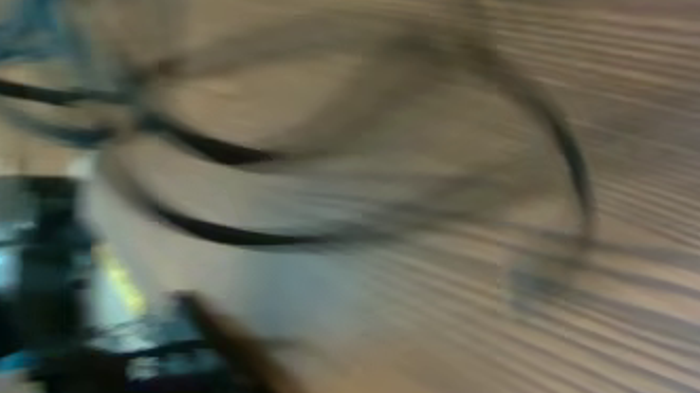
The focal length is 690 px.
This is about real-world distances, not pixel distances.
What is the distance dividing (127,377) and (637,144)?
1.107 feet

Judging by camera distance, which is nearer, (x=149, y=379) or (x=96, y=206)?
(x=149, y=379)

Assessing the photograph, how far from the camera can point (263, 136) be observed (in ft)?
1.690

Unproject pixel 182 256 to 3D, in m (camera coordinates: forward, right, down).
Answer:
(0.641, -0.160, 0.058)

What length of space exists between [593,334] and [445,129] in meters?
0.122

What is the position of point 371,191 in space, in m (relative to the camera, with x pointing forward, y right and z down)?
(0.412, 0.011, -0.003)

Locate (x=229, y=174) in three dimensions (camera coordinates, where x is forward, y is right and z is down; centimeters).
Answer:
(56.1, -10.0, -1.8)

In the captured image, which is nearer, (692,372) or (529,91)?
(692,372)

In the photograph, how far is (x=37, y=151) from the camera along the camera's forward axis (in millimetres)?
926

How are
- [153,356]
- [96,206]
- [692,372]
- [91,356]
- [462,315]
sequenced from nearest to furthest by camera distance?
[692,372]
[462,315]
[91,356]
[153,356]
[96,206]

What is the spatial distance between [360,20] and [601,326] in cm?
22.3

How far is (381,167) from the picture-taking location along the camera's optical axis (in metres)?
0.405

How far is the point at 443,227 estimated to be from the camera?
36.6 centimetres

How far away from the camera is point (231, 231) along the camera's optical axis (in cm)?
55.7

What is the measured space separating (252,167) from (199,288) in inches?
5.64

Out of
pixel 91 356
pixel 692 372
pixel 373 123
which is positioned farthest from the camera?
pixel 91 356

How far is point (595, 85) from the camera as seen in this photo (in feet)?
0.979

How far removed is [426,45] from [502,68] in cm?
5.4

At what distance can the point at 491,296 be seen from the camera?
0.340 m

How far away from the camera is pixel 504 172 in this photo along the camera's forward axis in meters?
0.335

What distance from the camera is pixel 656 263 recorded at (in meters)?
0.279

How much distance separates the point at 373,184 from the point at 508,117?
0.103 metres

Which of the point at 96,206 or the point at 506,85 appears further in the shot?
the point at 96,206
